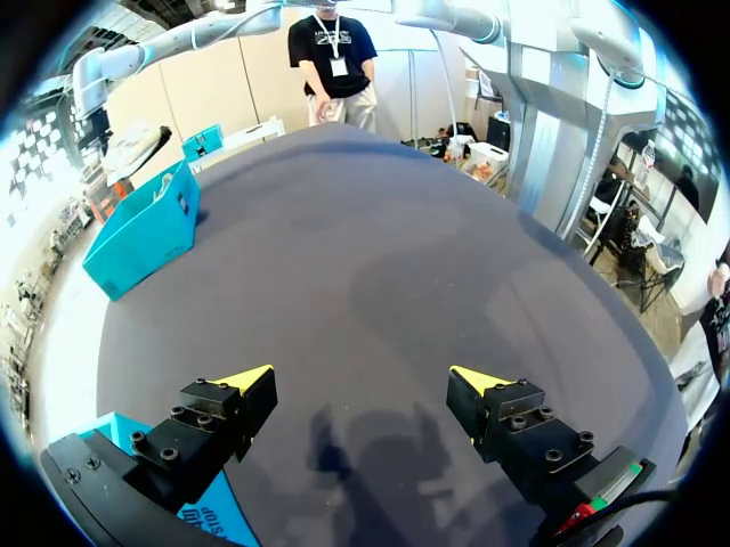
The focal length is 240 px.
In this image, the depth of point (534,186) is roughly 57 centimetres.
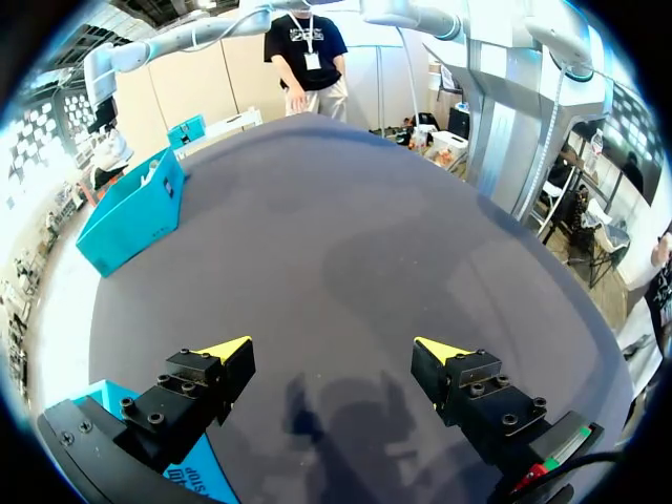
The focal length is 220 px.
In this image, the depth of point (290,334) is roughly 26 centimetres.
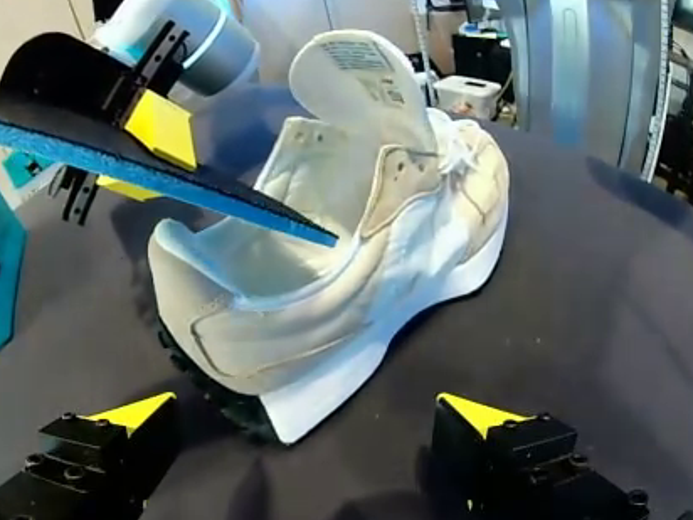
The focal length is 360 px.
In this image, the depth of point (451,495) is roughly 14 centimetres.
